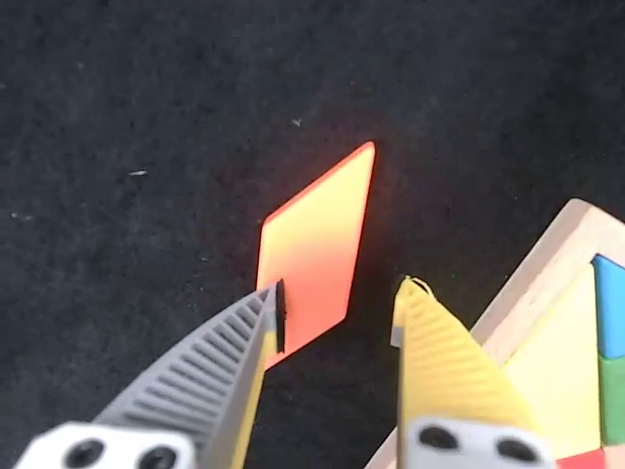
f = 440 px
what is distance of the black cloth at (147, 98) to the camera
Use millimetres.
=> I'd estimate 103 mm.
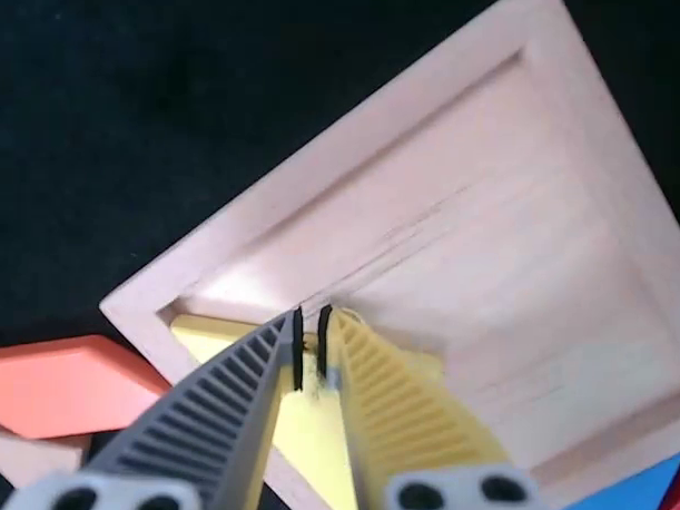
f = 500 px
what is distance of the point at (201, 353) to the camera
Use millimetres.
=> I'd estimate 129 mm.
